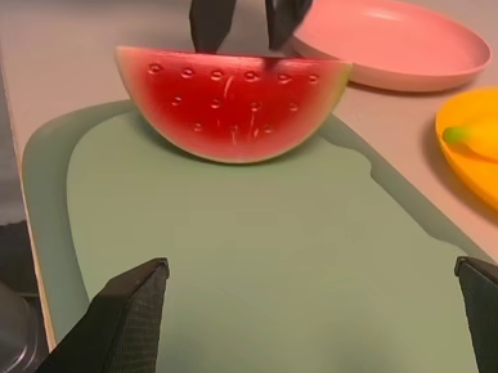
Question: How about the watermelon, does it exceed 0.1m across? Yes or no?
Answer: no

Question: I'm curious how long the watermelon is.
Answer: 0.115m

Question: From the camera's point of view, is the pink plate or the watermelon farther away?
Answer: the pink plate

